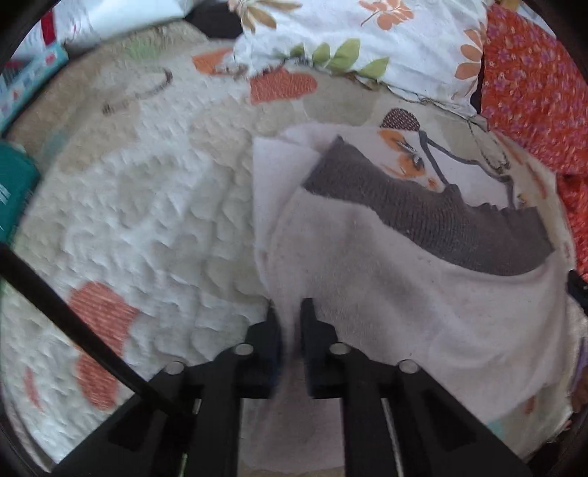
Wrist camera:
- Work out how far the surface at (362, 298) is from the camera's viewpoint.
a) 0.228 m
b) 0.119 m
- b) 0.119 m
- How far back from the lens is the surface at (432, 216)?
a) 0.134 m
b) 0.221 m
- a) 0.134 m
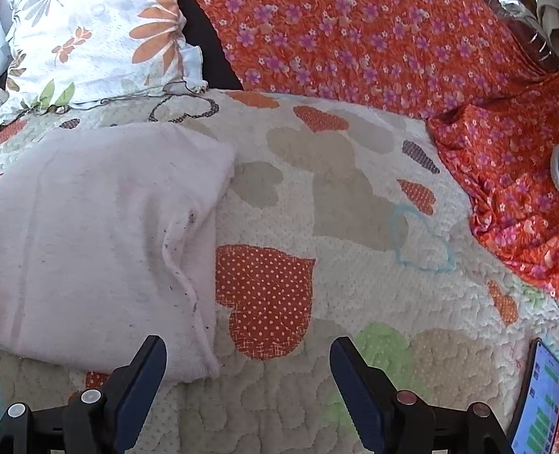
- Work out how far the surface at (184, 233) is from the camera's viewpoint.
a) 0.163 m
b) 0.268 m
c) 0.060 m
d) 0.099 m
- a) 0.163 m
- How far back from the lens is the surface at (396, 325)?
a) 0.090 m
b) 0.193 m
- b) 0.193 m
